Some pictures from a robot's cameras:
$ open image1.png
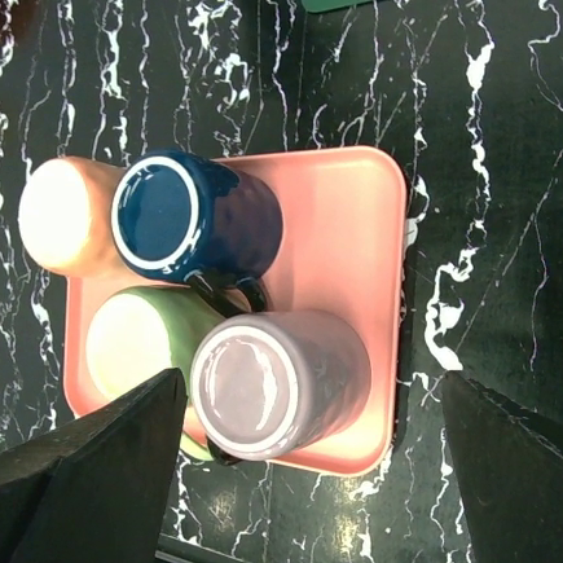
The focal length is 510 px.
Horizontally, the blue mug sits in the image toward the left.
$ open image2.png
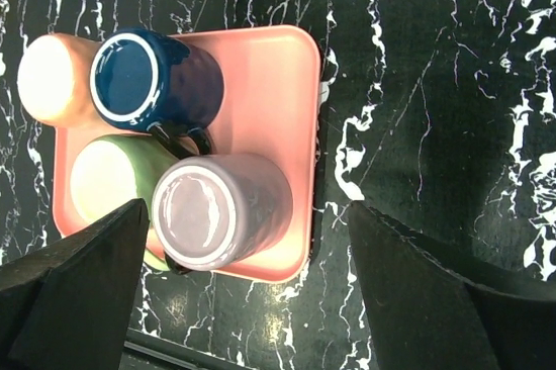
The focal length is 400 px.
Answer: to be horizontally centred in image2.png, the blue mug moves right.
